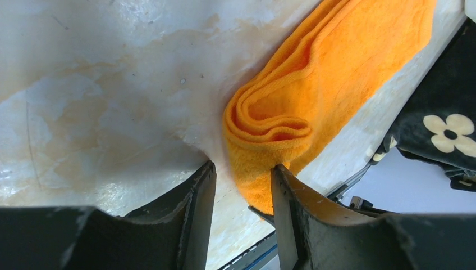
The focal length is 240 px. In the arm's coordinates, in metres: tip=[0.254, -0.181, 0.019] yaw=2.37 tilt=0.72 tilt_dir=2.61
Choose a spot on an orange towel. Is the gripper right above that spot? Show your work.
Orange towel: at (359, 37)
Going straight down, the gripper lands at: (241, 166)
Offset right in the picture ≈ 0.096 m
Offset up in the picture ≈ 0.057 m
Picture right, in the arm's axes = (cos(yaw), sin(yaw)) = (cos(2.37), sin(2.37)) = (-0.717, 0.697)
Picture up, in the arm's axes = (-sin(yaw), cos(yaw)) = (-0.697, -0.717)
Move = offset right · picture right + offset up · picture up = 0.096 · (-0.717, 0.697) + 0.057 · (-0.697, -0.717) = (-0.109, 0.026) m
Goal = tip + move = (0.254, -0.181) + (-0.109, 0.026) = (0.145, -0.155) m
Length of the move = √((-0.109)² + 0.026²) = 0.112 m
Lined up (within 0.02 m)? 0.112 ≥ 0.02, so no
